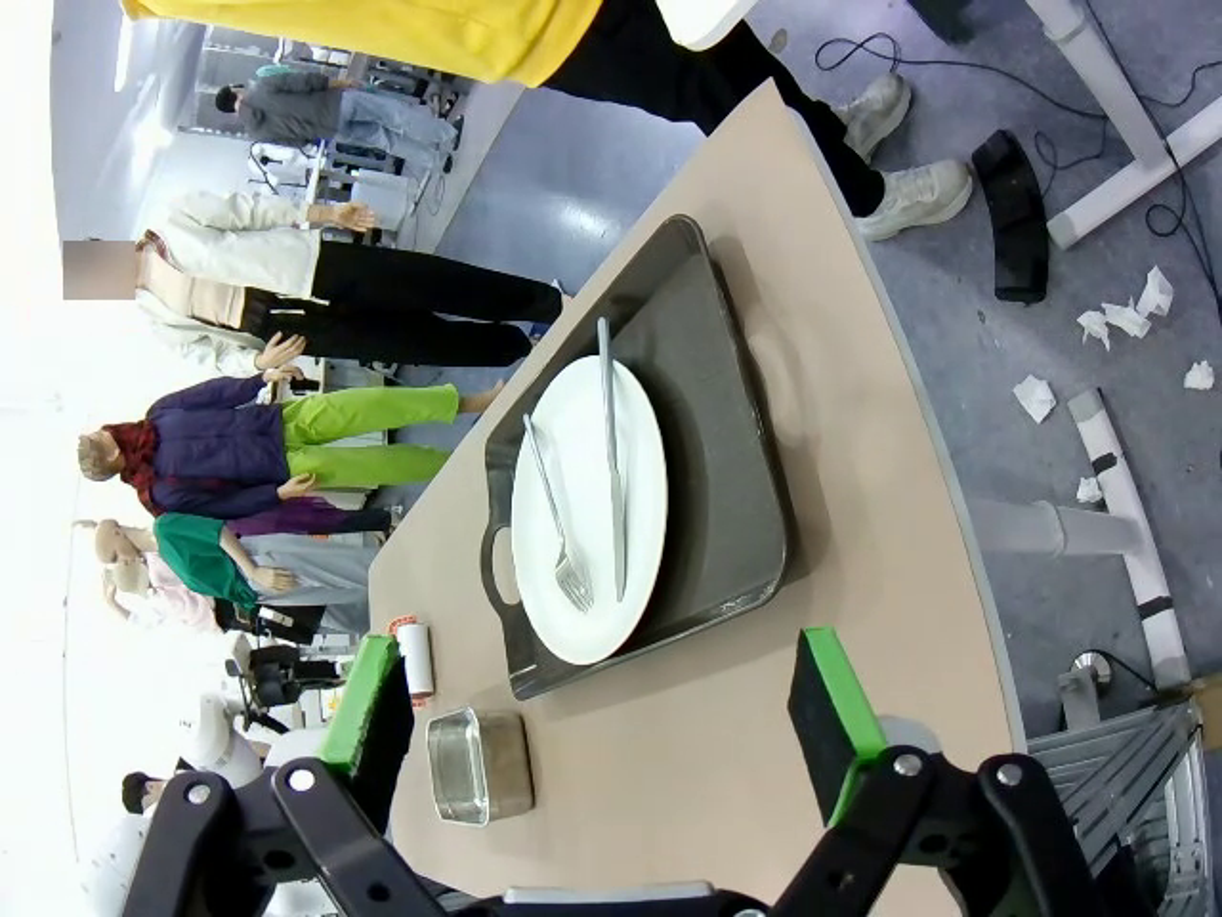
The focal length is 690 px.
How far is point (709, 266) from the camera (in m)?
0.456
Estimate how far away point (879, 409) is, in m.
0.361
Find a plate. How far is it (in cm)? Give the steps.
Location: (579, 639)
Endpoints: (589, 358), (589, 663)
Apparent size = 663 - 358 = 305 px
Real size ~ 25.8 cm
Distance = focal length * real size / apparent size = 690 * 25.8 / 305 = 58.4 cm
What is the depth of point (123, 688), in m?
3.608
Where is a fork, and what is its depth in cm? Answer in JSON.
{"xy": [569, 577], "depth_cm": 59.8}
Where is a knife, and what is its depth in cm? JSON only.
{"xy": [604, 325], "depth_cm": 53.9}
